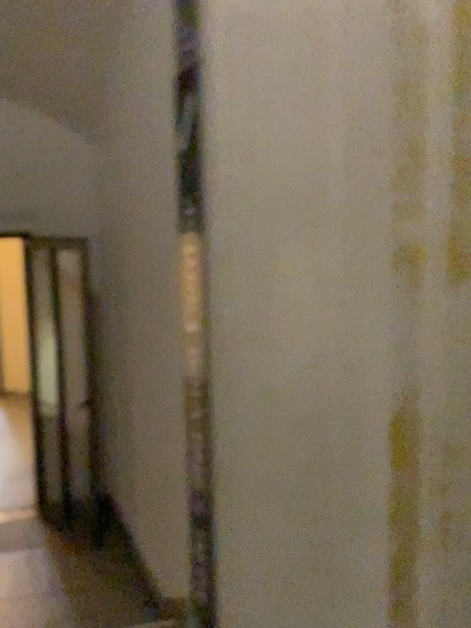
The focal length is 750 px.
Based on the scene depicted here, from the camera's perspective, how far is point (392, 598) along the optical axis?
1.74 m

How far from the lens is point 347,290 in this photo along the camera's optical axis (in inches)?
71.2

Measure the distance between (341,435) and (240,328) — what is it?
1.22 ft

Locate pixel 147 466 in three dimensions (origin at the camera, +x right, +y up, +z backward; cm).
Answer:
(-50, -86, -419)

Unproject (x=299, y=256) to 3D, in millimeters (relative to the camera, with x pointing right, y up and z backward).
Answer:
(155, 141, -1838)

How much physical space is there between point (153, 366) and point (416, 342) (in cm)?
245

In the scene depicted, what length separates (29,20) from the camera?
4505 millimetres

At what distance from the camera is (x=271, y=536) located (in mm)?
1905

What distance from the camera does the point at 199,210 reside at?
1.79 m

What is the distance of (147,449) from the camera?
4175mm

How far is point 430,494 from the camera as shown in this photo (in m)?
1.65

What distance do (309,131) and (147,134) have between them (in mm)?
2424

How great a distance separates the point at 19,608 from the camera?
4.36 m

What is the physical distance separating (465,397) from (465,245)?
0.33 metres

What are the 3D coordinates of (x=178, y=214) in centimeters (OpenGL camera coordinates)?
(-15, 25, -191)

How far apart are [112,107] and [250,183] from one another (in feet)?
9.72

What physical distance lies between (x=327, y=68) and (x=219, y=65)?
0.85ft

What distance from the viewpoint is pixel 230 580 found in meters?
1.88
